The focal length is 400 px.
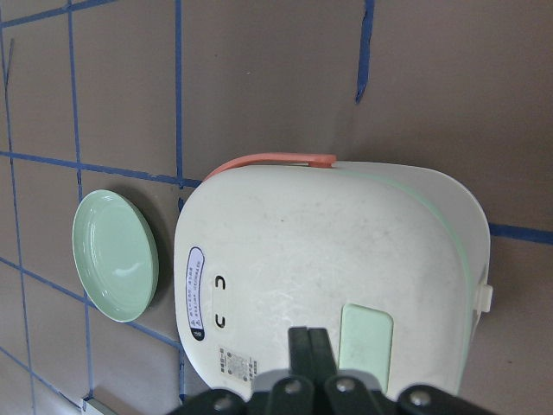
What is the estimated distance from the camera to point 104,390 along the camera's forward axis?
0.706m

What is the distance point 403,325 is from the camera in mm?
186

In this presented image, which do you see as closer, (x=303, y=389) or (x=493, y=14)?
(x=303, y=389)

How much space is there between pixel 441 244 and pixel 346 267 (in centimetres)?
4.6

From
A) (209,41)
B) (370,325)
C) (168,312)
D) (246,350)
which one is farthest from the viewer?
(168,312)

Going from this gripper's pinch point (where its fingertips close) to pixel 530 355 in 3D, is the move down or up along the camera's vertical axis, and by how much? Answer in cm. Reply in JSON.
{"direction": "down", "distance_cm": 6.1}

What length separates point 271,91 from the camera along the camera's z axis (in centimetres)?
42.1

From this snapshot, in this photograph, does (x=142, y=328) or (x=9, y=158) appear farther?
(x=9, y=158)

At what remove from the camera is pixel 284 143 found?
42.2cm

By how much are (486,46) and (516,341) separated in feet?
0.775

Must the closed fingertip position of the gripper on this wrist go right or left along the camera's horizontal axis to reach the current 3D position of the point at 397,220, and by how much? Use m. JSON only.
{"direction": "right", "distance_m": 0.043}

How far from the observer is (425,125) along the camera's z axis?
0.340 meters

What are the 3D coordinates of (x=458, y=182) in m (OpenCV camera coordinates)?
(0.132, -0.017, 0.299)

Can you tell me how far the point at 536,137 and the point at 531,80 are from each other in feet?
0.136

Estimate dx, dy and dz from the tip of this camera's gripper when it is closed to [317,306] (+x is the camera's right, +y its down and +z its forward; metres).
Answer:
(0.008, -0.008, 0.045)

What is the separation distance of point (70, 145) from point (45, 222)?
18.1cm

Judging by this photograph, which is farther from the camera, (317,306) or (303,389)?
(317,306)

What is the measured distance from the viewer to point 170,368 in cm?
58.8

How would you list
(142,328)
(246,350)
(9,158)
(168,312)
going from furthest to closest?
(9,158)
(142,328)
(168,312)
(246,350)

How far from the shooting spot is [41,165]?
2.350ft

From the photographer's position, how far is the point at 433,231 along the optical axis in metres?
0.186

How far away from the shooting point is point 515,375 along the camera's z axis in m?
0.328

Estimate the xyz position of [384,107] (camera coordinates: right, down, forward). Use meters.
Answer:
(0.092, -0.087, 0.357)

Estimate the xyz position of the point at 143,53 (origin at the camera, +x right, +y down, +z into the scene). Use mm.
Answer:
(-182, -199, 524)

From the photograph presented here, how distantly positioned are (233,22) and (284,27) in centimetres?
6.8

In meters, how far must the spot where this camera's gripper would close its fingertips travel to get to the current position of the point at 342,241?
0.058

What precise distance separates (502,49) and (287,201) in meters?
0.220
